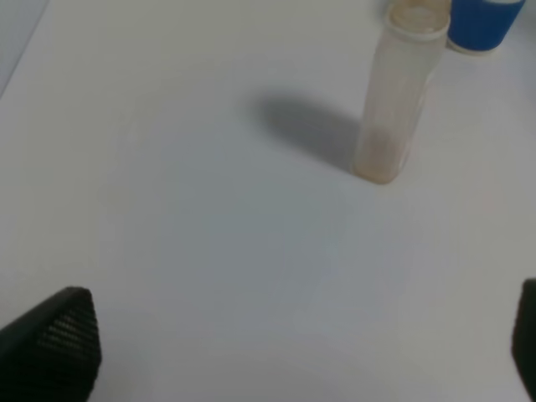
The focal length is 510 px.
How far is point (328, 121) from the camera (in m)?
0.450
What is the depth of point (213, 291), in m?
0.342
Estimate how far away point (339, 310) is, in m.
0.334
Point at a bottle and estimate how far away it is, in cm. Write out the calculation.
Position in the image: (414, 38)
Edges: (370, 79), (423, 94)
Size in pixels = sqrt((423 - 370)^2 + (94 - 79)^2) = 55 px
Physical size: about 3.6 cm
Distance = focal length * physical size / size in pixels = 510 * 3.6 / 55 = 33.4 cm
